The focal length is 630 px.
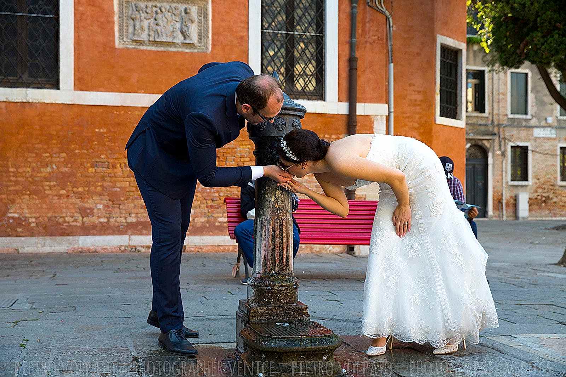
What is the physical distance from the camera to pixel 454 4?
1265 centimetres

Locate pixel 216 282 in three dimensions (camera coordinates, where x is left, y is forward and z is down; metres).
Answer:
(0.75, 7.06, 1.05)

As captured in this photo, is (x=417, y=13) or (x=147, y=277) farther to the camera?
(x=417, y=13)

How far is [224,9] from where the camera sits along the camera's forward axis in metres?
11.1

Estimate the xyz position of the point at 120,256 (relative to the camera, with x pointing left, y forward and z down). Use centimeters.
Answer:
(260, 1005, 108)

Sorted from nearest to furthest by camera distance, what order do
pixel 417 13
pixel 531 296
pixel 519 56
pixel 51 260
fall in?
1. pixel 531 296
2. pixel 51 260
3. pixel 417 13
4. pixel 519 56

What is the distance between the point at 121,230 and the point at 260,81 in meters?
8.00

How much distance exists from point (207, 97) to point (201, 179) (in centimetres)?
43

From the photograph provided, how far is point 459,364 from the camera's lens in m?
3.56

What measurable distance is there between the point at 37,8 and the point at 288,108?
8.51 metres

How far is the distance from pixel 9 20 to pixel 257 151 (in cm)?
846

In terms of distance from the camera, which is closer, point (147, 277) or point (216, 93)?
point (216, 93)

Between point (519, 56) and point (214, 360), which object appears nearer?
point (214, 360)

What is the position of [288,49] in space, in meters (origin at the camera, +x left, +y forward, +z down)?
(-0.11, 11.57, -2.55)

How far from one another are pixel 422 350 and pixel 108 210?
7747 mm

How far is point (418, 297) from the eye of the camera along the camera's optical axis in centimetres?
378

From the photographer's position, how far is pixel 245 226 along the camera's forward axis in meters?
6.86

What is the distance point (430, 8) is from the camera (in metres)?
12.0

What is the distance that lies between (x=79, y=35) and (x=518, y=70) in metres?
23.7

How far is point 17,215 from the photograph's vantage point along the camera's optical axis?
33.7ft

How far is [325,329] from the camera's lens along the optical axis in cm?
338

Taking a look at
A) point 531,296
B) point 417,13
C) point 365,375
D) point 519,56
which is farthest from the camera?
point 519,56

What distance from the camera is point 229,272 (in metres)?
8.10
